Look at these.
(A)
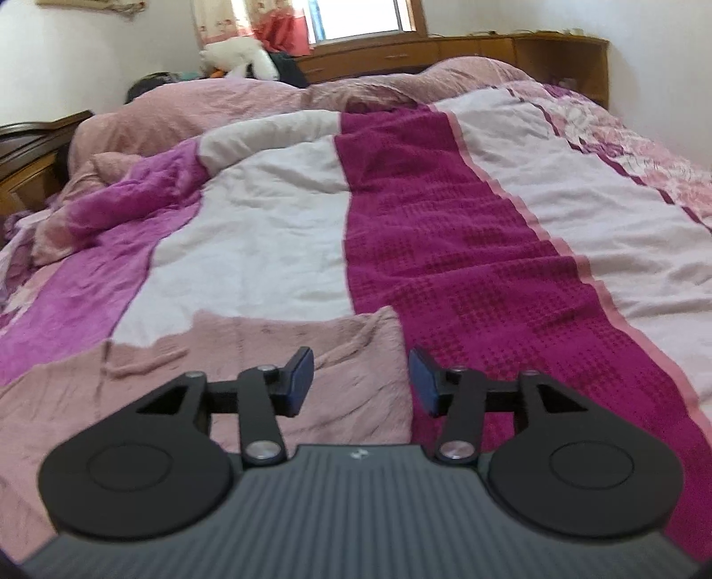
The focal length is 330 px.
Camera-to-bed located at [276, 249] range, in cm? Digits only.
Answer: 35.6
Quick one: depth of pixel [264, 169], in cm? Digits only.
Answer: 50.4
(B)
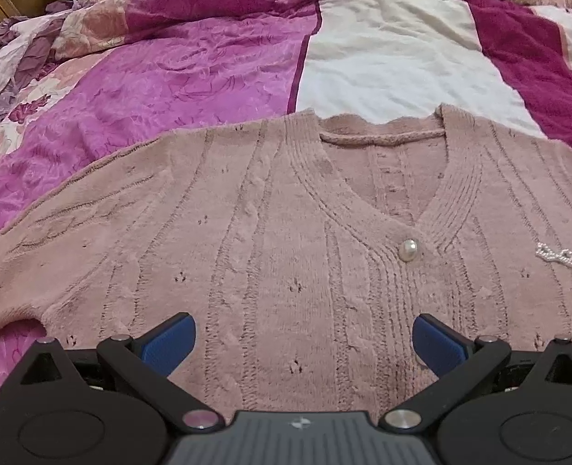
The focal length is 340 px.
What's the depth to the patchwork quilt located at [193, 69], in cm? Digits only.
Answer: 44.7
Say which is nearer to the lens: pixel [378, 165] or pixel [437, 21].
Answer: pixel [378, 165]
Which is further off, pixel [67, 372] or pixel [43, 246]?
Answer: pixel [43, 246]
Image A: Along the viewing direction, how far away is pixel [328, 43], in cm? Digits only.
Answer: 206.3
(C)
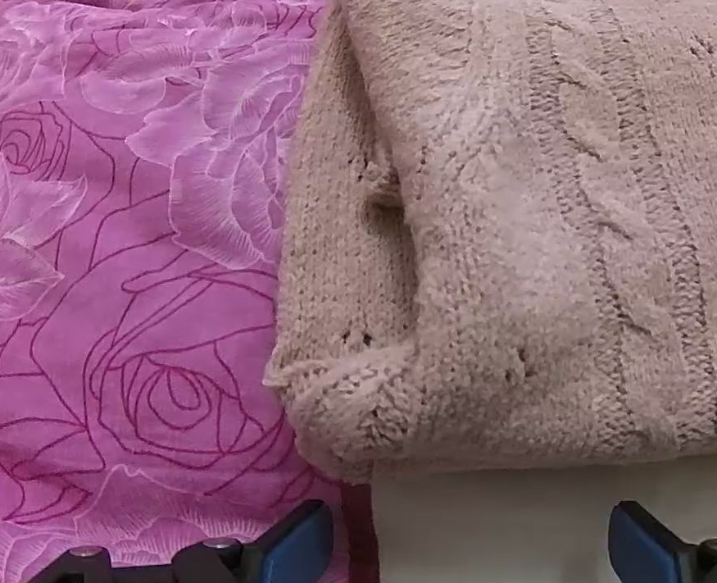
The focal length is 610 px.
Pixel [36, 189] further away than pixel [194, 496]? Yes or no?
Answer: yes
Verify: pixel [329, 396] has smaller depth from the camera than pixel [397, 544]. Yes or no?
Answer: yes
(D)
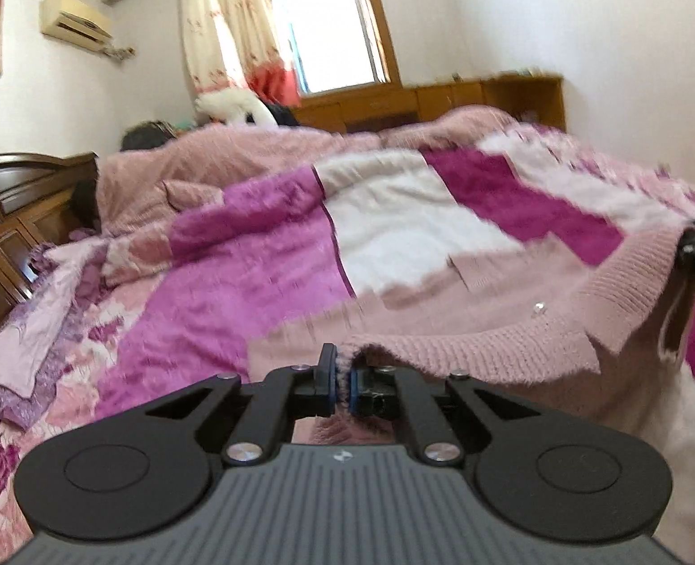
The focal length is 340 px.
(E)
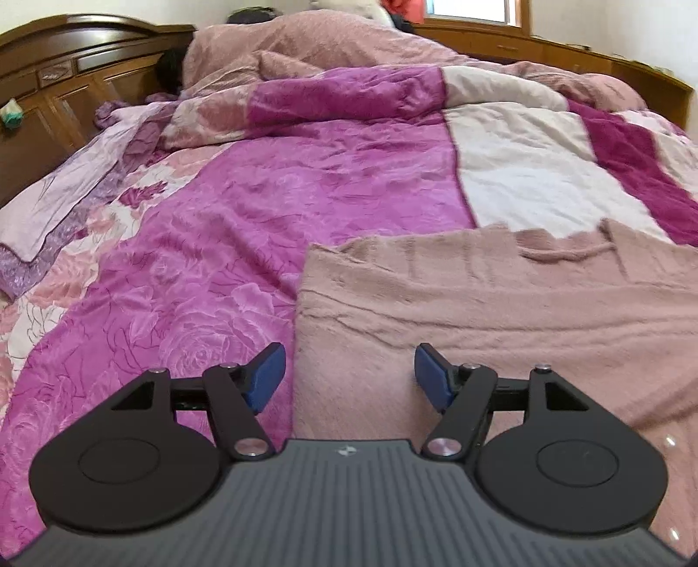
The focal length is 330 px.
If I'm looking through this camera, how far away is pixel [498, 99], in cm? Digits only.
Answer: 53.6
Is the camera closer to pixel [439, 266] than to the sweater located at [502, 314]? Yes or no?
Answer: no
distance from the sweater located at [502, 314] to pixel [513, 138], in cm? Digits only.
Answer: 41.3
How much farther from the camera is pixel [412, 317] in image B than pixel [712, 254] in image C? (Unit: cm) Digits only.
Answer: 4.6
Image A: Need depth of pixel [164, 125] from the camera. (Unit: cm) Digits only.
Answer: 84.5
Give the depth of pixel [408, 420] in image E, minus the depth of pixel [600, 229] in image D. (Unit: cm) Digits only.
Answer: -30.5
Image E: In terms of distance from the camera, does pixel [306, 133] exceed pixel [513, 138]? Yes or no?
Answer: yes
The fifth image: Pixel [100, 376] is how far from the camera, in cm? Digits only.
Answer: 18.8
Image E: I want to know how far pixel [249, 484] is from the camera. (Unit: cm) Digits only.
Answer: 4.8
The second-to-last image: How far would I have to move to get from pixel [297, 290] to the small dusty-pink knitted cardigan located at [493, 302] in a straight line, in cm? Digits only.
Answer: 29.7
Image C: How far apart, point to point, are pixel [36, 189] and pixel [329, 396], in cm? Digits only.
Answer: 17.0
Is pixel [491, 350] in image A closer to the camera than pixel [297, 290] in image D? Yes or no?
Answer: yes
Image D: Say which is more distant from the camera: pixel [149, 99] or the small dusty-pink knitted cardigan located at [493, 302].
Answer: pixel [149, 99]
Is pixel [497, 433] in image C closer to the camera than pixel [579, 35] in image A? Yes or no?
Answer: yes
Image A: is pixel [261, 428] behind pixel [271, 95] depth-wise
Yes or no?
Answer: no
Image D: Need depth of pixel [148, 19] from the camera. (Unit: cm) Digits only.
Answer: 182.3
